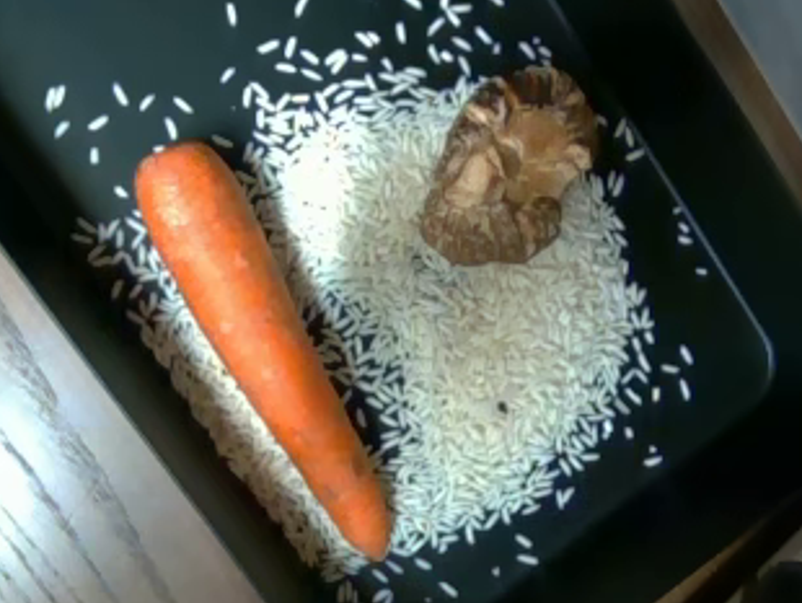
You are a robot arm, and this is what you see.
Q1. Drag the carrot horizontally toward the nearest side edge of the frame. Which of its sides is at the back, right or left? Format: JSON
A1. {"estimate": "right"}

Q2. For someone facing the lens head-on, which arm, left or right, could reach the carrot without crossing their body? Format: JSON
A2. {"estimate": "right"}

